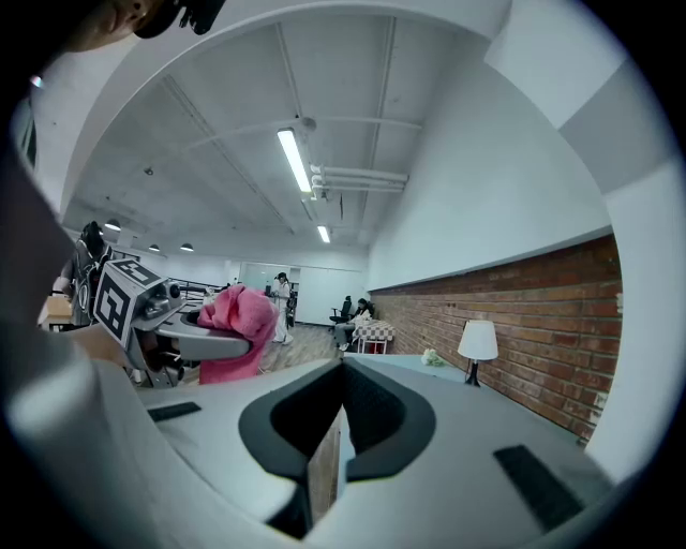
The z-distance from the camera to pixel (405, 340) is 1.90 m.
Pixel (338, 292) sits 5.20 m from the camera.
Pixel (463, 371) lies at roughly 0.81 m from the camera.
The real-world distance between pixel (324, 307) and pixel (250, 133) is approximately 4.74 m.
